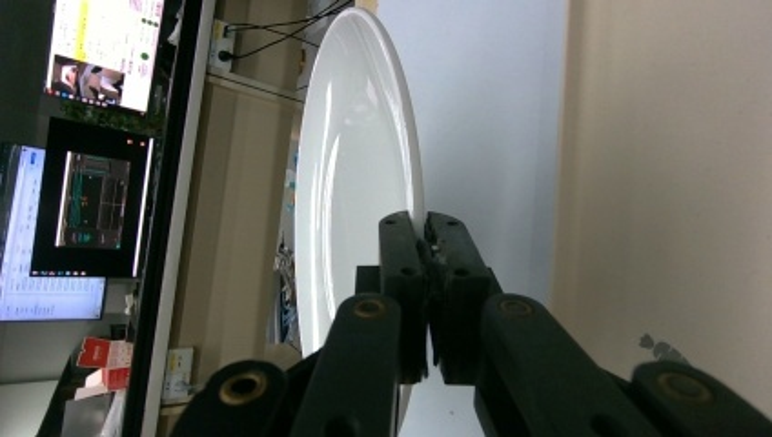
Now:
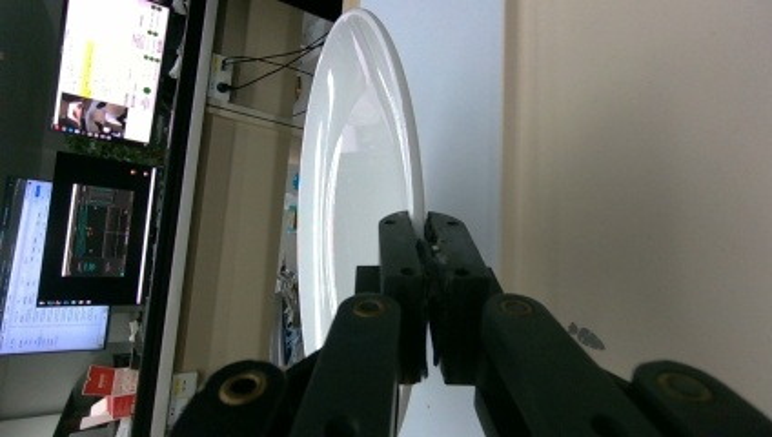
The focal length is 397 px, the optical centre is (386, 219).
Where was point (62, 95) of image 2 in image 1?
[55, 57]
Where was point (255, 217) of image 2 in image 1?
[255, 193]
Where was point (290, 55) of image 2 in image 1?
[295, 24]
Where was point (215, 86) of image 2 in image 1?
[216, 54]
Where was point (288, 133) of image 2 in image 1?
[291, 107]
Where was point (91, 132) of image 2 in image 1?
[86, 97]
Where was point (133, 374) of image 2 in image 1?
[128, 346]
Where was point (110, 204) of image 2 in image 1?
[105, 174]
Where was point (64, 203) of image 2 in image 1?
[58, 171]
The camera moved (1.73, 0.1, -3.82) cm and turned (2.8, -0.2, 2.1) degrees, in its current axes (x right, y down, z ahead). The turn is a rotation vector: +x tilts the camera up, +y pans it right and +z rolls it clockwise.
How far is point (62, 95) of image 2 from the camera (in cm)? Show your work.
In image 1: (55, 57)
Lens distortion: small
Without the rotation = (55, 57) rotated by (-2.8, 0.2, -2.1) degrees = (58, 91)
Shift in x = 58 - 62 = -4 px, too small to triangulate
Depth by eye: about 155.5 cm
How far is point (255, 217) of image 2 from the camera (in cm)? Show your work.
In image 1: (255, 193)
Lens distortion: small
Without the rotation = (255, 193) rotated by (-2.8, 0.2, -2.1) degrees = (256, 217)
Shift in x = 256 - 255 = 1 px, too small to triangulate
Depth by eye: about 161.0 cm
